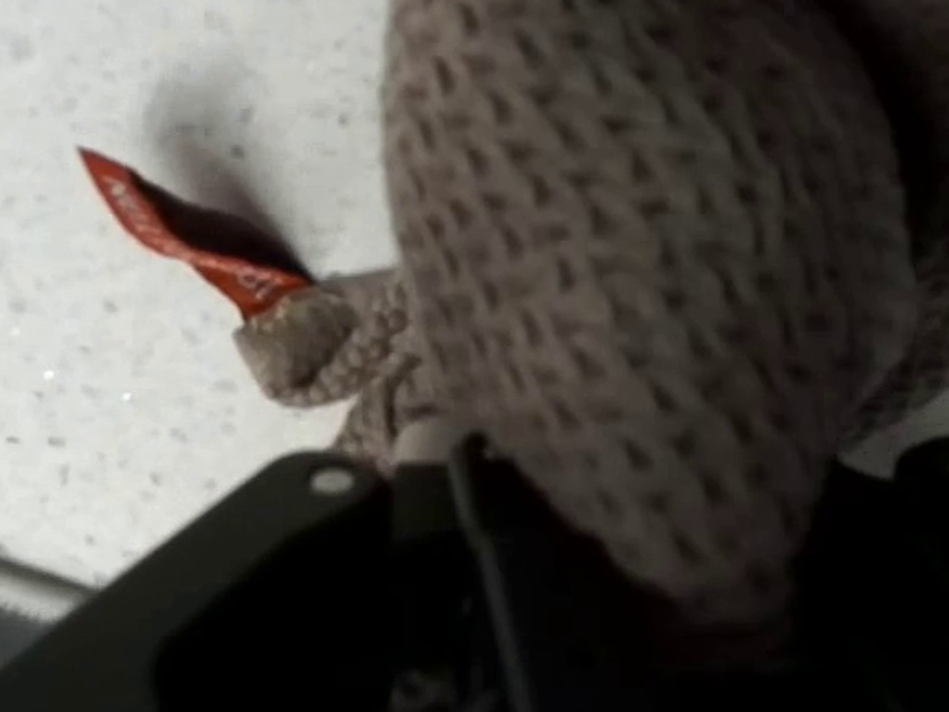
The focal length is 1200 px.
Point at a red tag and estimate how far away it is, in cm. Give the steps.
Position in the image: (193, 233)
Opposite edges: (83, 149), (283, 296)
Apparent size = √((283 − 83)² + (296 − 149)²) = 248 px
Actual size ≈ 3.7 cm
Distance from the camera = focal length × actual size ÷ apparent size = 1200 × 3.7 ÷ 248 = 17.9 cm
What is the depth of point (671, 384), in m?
0.108
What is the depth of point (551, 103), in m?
0.113
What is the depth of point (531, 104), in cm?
11.4
